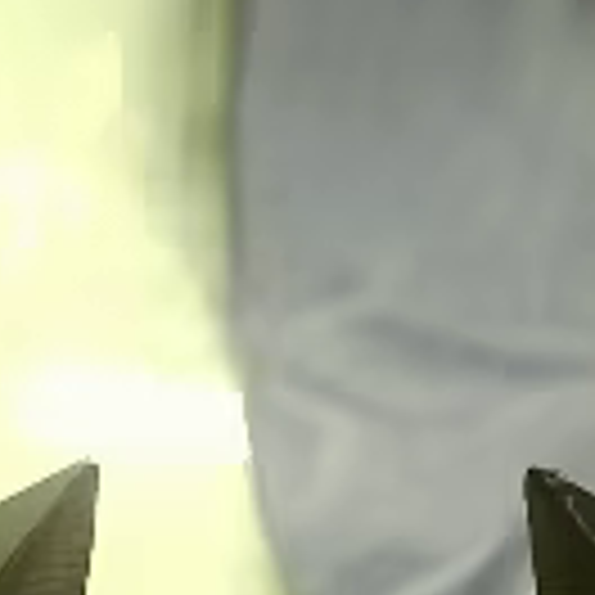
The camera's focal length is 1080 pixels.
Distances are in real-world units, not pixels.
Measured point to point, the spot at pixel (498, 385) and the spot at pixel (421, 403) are 24 mm apart.
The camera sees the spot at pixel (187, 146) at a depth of 210 mm.
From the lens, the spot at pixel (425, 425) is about 287 mm away.
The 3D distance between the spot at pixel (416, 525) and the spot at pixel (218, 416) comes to 87 mm.
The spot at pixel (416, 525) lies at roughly 310 mm from the camera.
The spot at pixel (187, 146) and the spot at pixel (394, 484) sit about 126 mm from each other.
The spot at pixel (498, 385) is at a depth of 291 mm.
